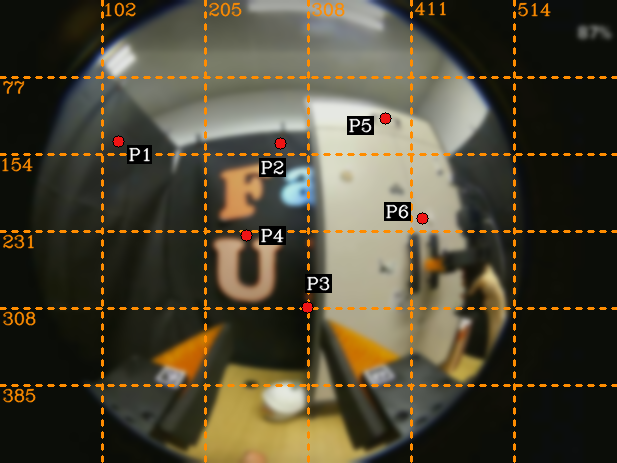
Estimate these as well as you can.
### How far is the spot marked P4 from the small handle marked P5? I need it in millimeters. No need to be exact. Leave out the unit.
1003

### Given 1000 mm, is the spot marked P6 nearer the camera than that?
yes

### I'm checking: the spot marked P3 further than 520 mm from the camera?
yes

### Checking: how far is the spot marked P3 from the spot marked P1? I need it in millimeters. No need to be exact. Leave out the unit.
1557

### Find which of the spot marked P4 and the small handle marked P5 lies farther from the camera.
spot marked P4

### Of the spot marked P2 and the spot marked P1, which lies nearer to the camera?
spot marked P1

